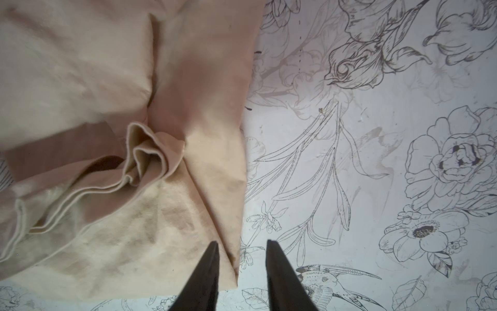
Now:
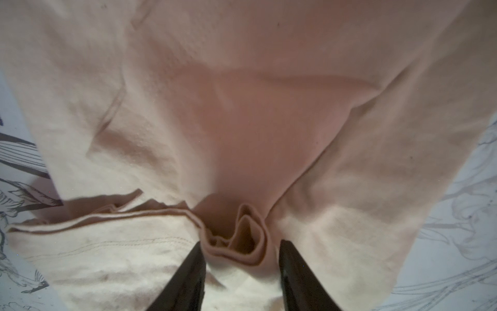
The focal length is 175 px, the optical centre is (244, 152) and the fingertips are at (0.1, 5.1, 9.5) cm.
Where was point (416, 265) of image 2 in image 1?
[274, 131]
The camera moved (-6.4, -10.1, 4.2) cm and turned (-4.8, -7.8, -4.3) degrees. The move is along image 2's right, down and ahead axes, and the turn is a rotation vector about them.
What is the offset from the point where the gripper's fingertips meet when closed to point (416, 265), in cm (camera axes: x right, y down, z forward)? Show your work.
Match in image 1: (274, 131)
Lens distortion: small
Without the rotation = (274, 131) rotated by (4.8, 7.8, 4.3) degrees = (302, 118)
Parallax in y = 118 - 265 = -147 px
Pixels from centre = 118 - 152 = -34 px
Depth = (focal length * move down - pixels from centre * move ahead) / parallax = (175 * (-10.1) - (-34) * 4.2) / (-147) = (-1767.5 - (-142.8)) / (-147) = -1624.7 / (-147) = 11.1 cm
Right of the camera: about 11.0 cm
Down from the camera: about 6.7 cm
Offset = (right, down, depth) - fingertips = (11.0, 6.7, 11.1) - (0.1, 5.1, 9.5) = (10.9, 1.6, 1.6) cm
If I closed now, would that point be between the fingertips? no
